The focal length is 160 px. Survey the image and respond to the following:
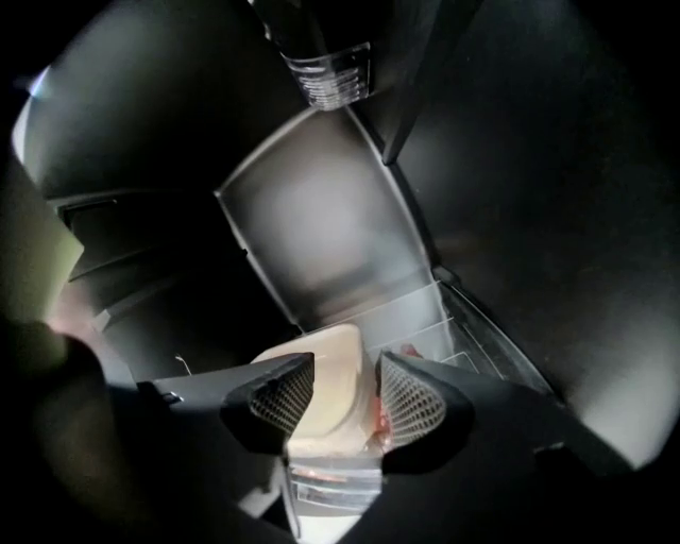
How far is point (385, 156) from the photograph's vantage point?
198 mm

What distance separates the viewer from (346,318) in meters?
0.320

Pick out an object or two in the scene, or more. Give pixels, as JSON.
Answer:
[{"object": "container", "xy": [324, 367]}]

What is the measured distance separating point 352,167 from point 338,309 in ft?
0.843

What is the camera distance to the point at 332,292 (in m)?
0.306

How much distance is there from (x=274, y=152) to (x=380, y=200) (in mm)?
203

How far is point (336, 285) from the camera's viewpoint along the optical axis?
0.982ft

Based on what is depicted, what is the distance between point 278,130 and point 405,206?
0.825ft

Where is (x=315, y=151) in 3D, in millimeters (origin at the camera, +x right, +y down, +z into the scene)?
(-46, -201, 226)

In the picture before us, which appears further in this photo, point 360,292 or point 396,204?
point 360,292

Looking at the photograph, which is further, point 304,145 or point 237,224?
point 237,224

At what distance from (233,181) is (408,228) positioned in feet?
1.113

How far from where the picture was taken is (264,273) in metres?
0.313

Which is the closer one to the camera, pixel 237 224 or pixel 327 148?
pixel 327 148

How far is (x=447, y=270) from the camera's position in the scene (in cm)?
21.6

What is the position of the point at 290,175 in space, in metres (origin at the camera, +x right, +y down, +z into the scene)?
(-0.089, -0.167, 0.244)

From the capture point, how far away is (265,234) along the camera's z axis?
285 mm

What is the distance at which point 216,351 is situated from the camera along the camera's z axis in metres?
0.187
